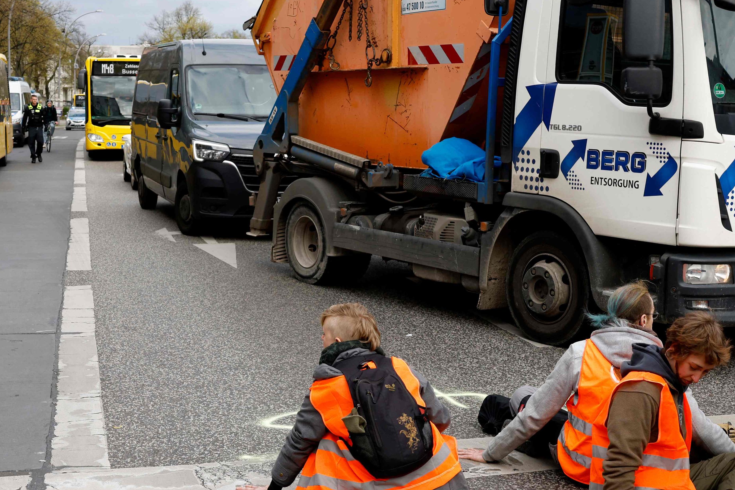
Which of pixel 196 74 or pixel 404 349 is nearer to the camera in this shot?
pixel 404 349

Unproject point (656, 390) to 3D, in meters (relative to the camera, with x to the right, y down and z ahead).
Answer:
(1.06, 0.53, 4.18)

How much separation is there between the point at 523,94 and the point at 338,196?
2729 millimetres

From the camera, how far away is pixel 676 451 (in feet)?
13.9

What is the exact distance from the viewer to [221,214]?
47.6ft

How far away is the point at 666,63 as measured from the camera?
6.99 metres

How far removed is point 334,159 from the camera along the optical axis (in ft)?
33.5

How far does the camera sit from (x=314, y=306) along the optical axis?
9.64m

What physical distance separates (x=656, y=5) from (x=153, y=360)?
3798mm

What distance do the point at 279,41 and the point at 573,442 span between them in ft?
23.7

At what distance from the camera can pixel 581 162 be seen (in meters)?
7.56

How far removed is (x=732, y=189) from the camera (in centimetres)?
693

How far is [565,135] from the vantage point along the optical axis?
7.67 m

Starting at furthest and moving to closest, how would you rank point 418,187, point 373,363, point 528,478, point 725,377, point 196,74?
1. point 196,74
2. point 418,187
3. point 725,377
4. point 528,478
5. point 373,363

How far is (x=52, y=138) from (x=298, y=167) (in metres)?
46.1

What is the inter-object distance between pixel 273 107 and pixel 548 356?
474 cm

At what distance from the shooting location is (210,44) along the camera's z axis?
1603 cm

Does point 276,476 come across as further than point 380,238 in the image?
No

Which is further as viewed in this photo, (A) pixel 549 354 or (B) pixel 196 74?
(B) pixel 196 74

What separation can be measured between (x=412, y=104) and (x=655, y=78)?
265cm

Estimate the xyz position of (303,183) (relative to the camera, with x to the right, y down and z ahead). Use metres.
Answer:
(-0.59, -0.56, 10.65)

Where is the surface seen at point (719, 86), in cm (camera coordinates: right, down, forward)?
(210, -94, 697)

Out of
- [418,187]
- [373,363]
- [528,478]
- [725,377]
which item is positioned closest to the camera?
[373,363]
